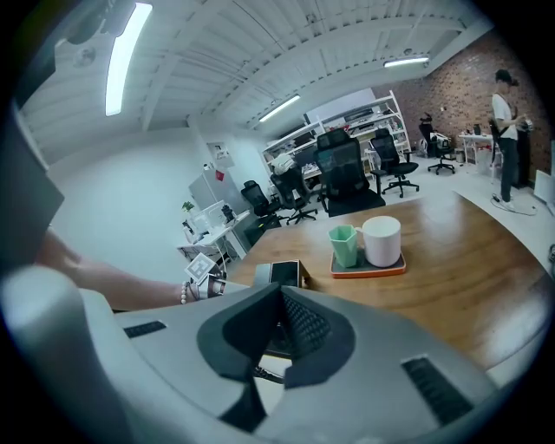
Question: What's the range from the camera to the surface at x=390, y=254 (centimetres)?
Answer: around 21.5 centimetres

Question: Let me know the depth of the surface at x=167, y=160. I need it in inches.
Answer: around 62.0 inches

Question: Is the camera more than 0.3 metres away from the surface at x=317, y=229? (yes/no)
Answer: yes

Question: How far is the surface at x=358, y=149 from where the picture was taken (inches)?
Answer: around 42.3 inches

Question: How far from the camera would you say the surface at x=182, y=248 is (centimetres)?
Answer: around 160.5 centimetres

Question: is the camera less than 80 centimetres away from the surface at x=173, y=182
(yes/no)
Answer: no

